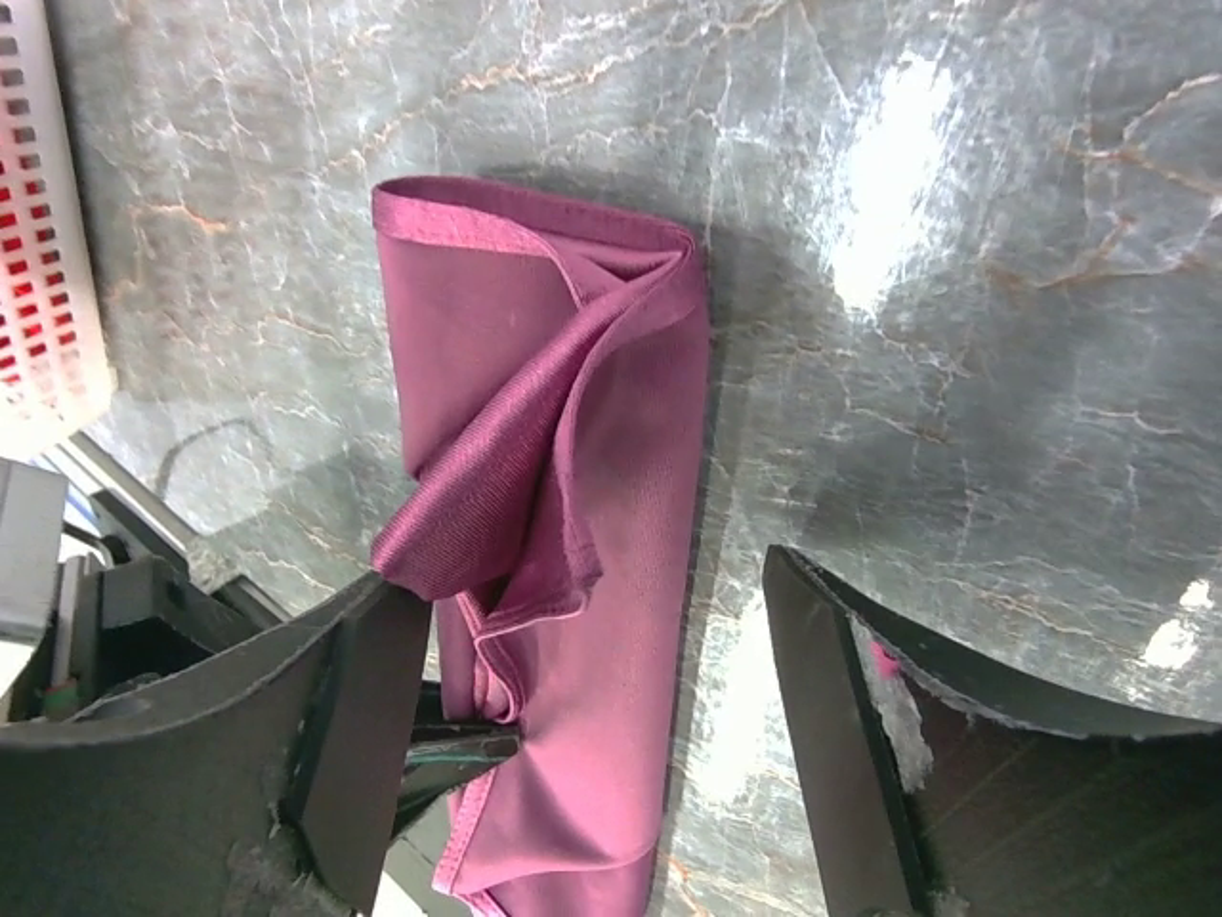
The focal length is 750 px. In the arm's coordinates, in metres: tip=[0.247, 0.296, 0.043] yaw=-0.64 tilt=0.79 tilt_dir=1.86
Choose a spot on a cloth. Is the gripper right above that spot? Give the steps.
Cloth: pixel (611, 438)
Going straight down, the gripper lands at: (636, 538)
Gap right in the image ≈ 0.000 m
Gap up in the image ≈ 0.026 m
Image right, in the arm's axes = (cos(yaw), sin(yaw)) = (cos(-0.64), sin(-0.64)) = (0.802, -0.597)
Image up, in the arm's axes = (-sin(yaw), cos(yaw)) = (0.597, 0.802)
Move = gap right × image right + gap up × image up = 0.000 × (0.802, -0.597) + 0.026 × (0.597, 0.802) = (0.016, 0.021) m
Target = tip + move = (0.247, 0.296) + (0.016, 0.021) = (0.263, 0.317) m
Distance to move = √(0.016² + 0.021²) = 0.026 m
Lined up (within 0.02 m)? 0.026 ≥ 0.02, so no
